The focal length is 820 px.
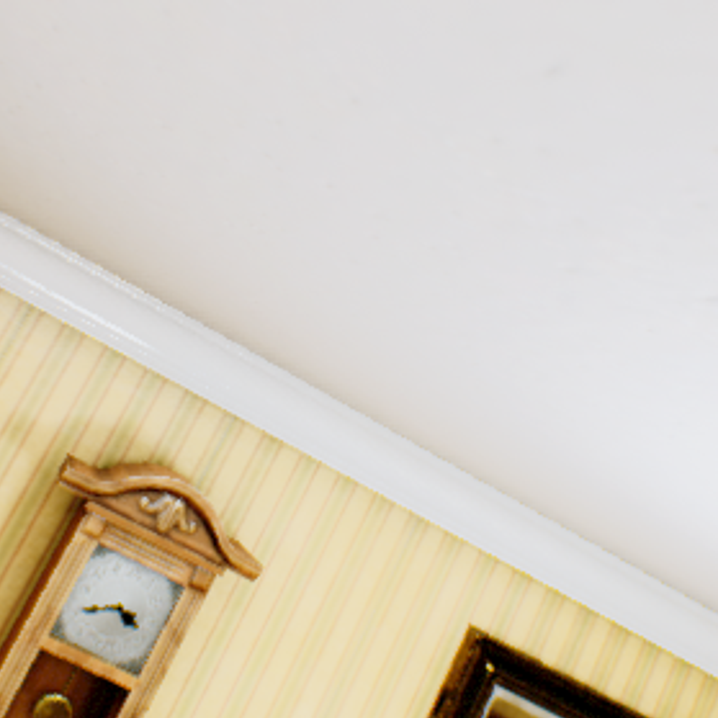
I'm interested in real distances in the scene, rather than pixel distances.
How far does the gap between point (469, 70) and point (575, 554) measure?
2.94m

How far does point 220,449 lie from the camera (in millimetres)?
2924

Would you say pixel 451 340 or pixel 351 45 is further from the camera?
pixel 451 340

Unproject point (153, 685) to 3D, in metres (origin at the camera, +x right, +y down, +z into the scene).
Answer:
(-0.64, 0.99, 2.52)

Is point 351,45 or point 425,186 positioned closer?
point 351,45

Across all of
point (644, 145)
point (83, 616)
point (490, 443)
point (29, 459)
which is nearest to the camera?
point (644, 145)

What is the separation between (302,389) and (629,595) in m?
1.56

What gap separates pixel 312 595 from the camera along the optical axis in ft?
9.97

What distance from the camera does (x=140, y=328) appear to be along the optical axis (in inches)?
109

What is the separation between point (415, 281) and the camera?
1.19 meters

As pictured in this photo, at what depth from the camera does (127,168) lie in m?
1.34

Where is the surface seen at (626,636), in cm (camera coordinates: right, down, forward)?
(103, 109, 348)

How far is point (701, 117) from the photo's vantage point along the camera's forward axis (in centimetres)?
56

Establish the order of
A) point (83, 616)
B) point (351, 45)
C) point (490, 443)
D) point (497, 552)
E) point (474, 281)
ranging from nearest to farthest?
point (351, 45) < point (474, 281) < point (490, 443) < point (83, 616) < point (497, 552)

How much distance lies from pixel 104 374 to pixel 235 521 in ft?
2.30

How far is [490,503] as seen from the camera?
3.17 m

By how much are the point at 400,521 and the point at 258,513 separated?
1.79 ft

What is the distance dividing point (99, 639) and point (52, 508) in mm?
490

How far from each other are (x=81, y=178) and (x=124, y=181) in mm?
199

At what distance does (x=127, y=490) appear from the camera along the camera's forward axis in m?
2.49

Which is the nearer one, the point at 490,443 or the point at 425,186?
the point at 425,186

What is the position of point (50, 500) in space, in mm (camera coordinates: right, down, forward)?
(-1058, 477, 2722)

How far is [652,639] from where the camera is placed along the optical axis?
3.48 m
